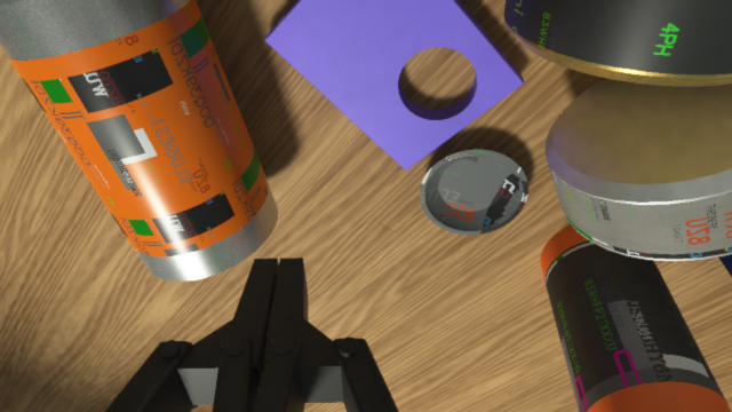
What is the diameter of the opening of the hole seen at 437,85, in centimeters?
About 3.3 centimetres.
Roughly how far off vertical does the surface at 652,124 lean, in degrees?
About 0 degrees.
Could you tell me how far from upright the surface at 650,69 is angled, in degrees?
About 75 degrees.
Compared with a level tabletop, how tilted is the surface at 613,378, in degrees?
About 90 degrees.
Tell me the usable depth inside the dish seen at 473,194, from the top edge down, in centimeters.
About 0.8 centimetres.
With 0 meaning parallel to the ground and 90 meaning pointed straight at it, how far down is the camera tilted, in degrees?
About 51 degrees.
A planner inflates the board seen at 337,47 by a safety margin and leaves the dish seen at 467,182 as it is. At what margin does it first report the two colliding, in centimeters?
About 0.6 centimetres.
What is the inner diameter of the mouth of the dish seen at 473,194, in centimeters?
About 4.7 centimetres.
